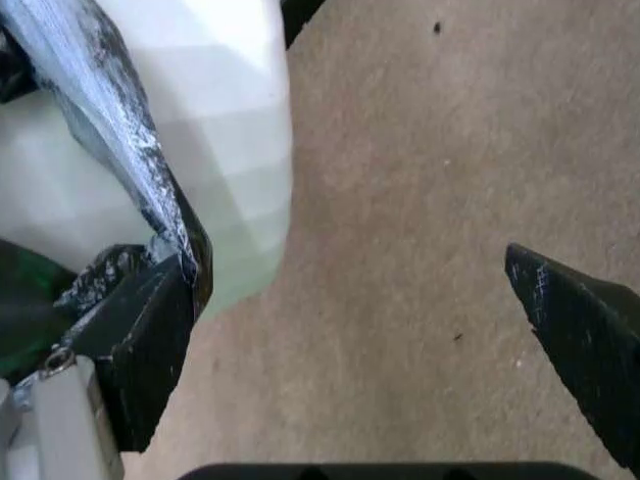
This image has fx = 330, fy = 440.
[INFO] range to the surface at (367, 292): 0.39 metres
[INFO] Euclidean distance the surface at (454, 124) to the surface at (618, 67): 0.13 metres
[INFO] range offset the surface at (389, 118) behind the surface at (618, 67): 0.14 metres
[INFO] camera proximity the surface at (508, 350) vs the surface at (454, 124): the surface at (508, 350)
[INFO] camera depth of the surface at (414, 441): 0.32 metres
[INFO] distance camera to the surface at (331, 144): 0.47 metres
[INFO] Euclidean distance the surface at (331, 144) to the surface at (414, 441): 0.30 metres
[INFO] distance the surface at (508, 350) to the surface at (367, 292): 0.15 metres
